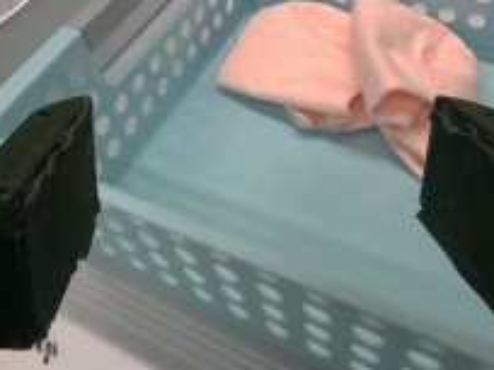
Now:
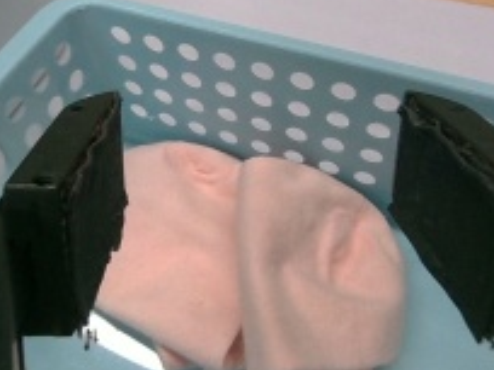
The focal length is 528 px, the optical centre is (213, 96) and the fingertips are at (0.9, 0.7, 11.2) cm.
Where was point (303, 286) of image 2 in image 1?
[403, 60]
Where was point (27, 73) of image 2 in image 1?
out of view
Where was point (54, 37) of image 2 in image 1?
out of view
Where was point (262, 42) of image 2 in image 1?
out of view
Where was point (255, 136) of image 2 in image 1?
out of view
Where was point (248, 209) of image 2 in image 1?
[362, 17]
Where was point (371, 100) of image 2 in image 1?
out of view
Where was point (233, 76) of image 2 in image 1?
out of view
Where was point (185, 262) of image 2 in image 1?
[313, 65]
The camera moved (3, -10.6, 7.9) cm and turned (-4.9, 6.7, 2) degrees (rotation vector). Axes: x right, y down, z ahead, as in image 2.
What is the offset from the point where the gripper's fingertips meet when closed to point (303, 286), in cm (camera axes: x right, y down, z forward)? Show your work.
In image 1: (403, 60)
Lens distortion: small
With the camera's turn undone = (403, 60) rotated by (4.9, -6.7, -2) degrees = (335, 11)
Disparity in y = 11 - 286 = -275 px
Pixels from centre = 11 - 96 = -85 px
Depth = (focal length * move down - pixels from centre * move ahead) / disparity = (528 * (-10.6) - (-85) * 7.9) / (-275) = (-5596.8 - (-671.5)) / (-275) = -4925.3 / (-275) = 17.9 cm
Right of the camera = (x - centre x) * depth / focal length = (303 - 213) * 17.9 / 528 = 3.1 cm
Down from the camera = (y - centre y) * depth / focal length = (286 - 96) * 17.9 / 528 = 6.4 cm
From the fingertips = (right, down, depth) - fingertips = (3.1, 6.4, 17.9) - (0.9, 0.7, 11.2) = (2.2, 5.7, 6.7) cm
Between the fingers? no
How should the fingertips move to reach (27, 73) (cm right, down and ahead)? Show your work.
In image 1: out of view, so can't triangulate
Estimated depth ~ 19.3 cm
Right of the camera = (x - centre x) * depth / focal length = (27 - 213) * 19.3 / 528 = -6.8 cm
Down from the camera = (y - centre y) * depth / focal length = (73 - 96) * 19.3 / 528 = -0.8 cm
From the fingertips = (right, down, depth) - fingertips = (-6.8, -0.8, 19.3) - (0.9, 0.7, 11.2) = (-7.7, -1.5, 8.1) cm
Between the fingers? no
